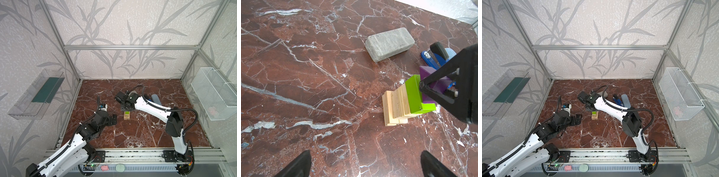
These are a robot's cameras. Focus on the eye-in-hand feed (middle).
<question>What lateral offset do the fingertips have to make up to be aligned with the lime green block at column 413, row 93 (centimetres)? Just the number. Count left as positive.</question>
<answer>-8.5</answer>
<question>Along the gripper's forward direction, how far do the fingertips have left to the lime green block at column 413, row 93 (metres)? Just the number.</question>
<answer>0.112</answer>
